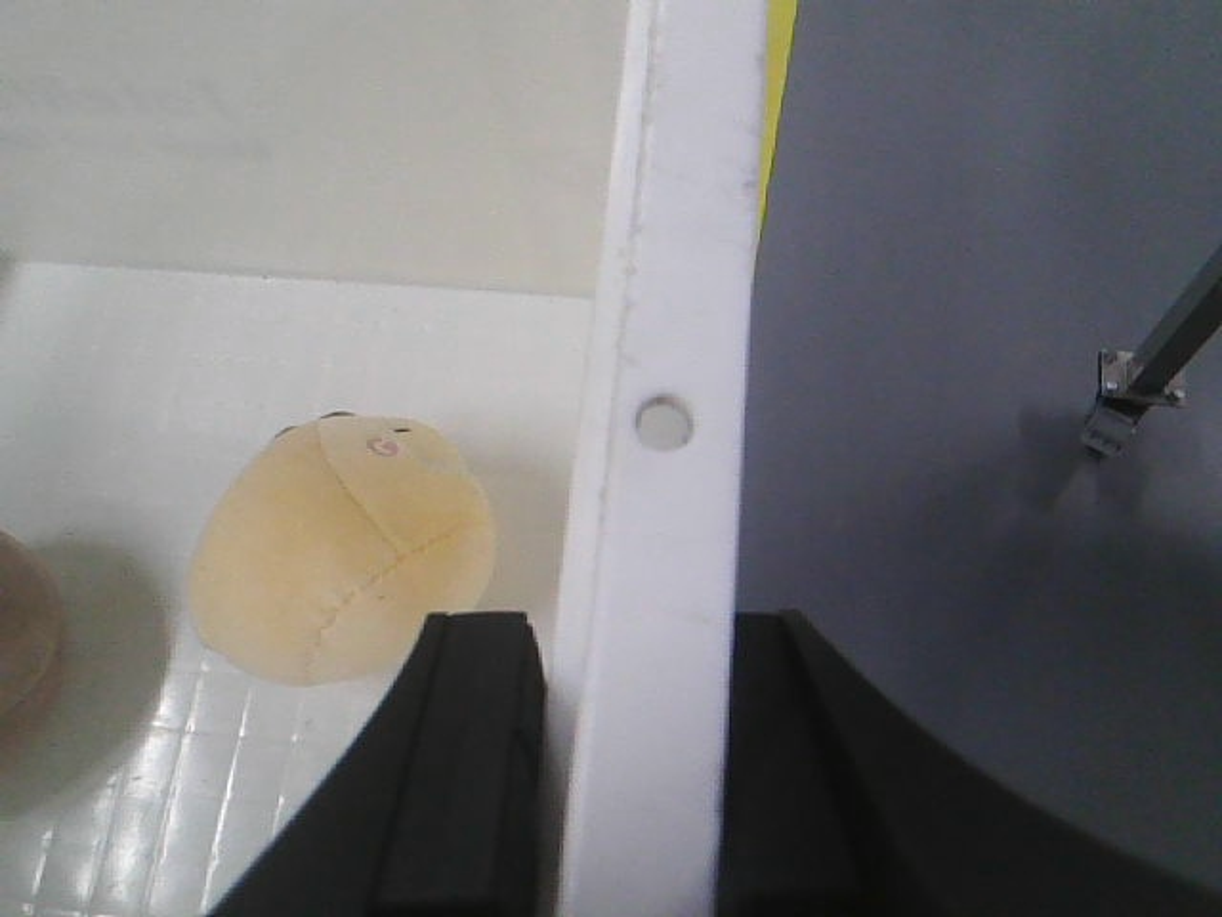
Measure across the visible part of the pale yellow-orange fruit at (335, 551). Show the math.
Actual size ~ 8.9 cm
Endpoints: (210, 646), (459, 458)
Size in the image = sqrt((459 - 210)**2 + (646 - 458)**2) = 312 px
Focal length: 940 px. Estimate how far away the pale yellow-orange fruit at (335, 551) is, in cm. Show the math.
Distance = focal length * actual size / size in the image = 940 * 8.9 / 312 = 26.8 cm
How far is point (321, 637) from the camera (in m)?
0.270
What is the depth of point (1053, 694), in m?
1.067
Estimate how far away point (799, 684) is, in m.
0.093
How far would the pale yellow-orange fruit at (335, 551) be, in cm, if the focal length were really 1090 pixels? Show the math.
Distance = focal length * actual size / size in the image = 1090 * 8.9 / 312 = 31.1 cm
